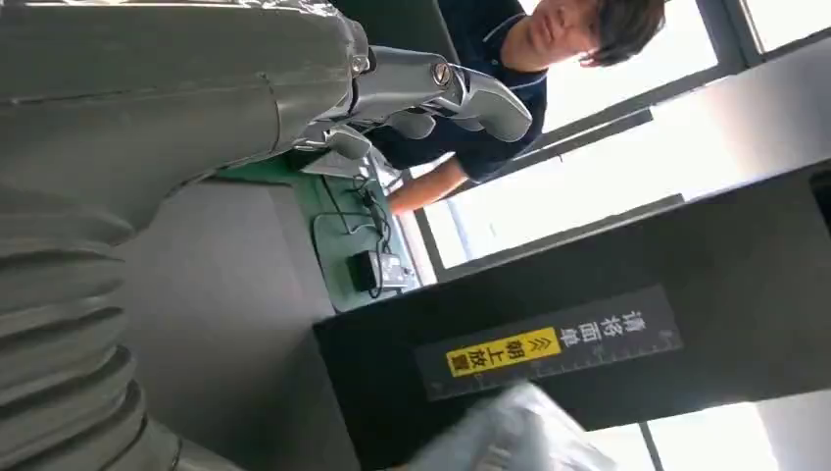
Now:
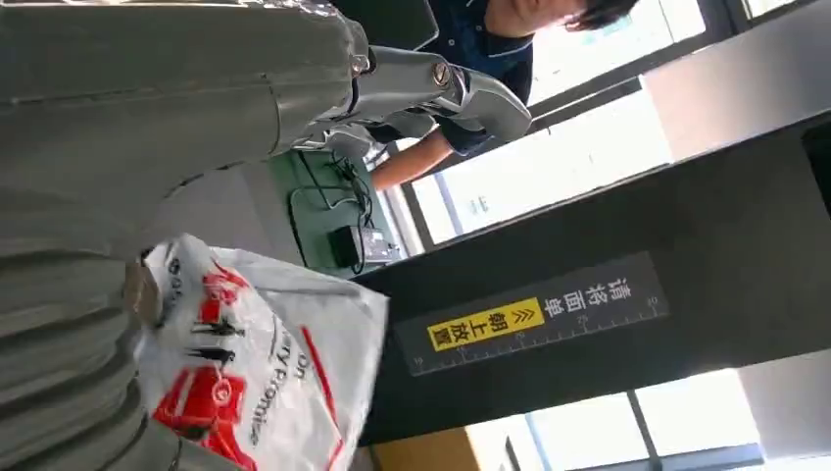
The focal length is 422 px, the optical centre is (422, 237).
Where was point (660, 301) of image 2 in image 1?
[674, 334]
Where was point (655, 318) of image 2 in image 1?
[668, 350]
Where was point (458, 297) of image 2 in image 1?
[476, 324]
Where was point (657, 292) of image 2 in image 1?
[671, 326]
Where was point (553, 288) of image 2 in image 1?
[569, 318]
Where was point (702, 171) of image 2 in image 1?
[713, 209]
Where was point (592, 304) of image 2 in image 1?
[607, 335]
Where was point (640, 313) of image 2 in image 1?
[654, 345]
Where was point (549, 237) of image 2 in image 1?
[565, 269]
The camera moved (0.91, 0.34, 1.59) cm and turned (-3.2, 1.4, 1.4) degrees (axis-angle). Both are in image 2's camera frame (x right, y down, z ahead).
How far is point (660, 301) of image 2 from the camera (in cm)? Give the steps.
Same point in image 1: (674, 334)
Lens distortion: small
With the camera's turn undone = (674, 334) rotated by (3.2, -1.4, -1.4) degrees = (660, 302)
Disparity in y = 302 - 301 = 1 px, too small to triangulate
Estimated depth: about 29.2 cm
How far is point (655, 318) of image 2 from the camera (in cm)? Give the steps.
Same point in image 1: (668, 350)
Lens distortion: small
With the camera's turn undone = (668, 350) rotated by (3.2, -1.4, -1.4) degrees = (654, 318)
Disparity in x = 654 - 655 = -1 px, too small to triangulate
Estimated depth: about 29.5 cm
